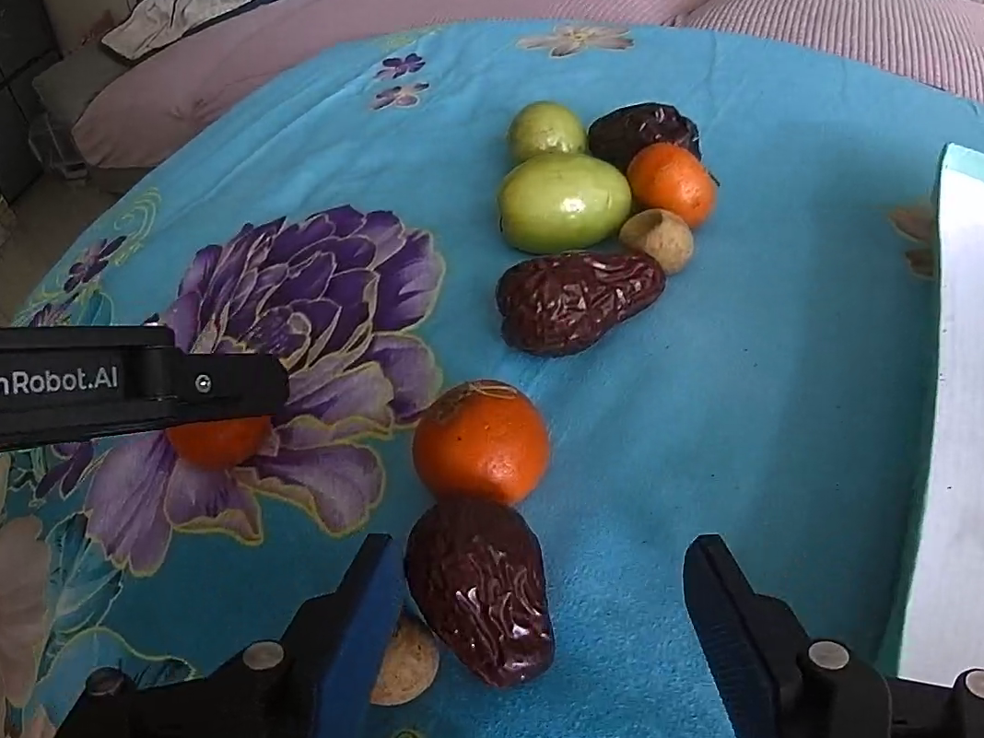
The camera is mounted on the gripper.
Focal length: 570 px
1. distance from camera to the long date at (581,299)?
Close to 6.5 inches.
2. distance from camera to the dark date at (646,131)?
Close to 8.4 inches.
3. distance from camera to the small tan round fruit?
Close to 4.5 inches.
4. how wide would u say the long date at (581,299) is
About 1.2 inches.
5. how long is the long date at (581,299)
It measures roughly 2.1 inches.
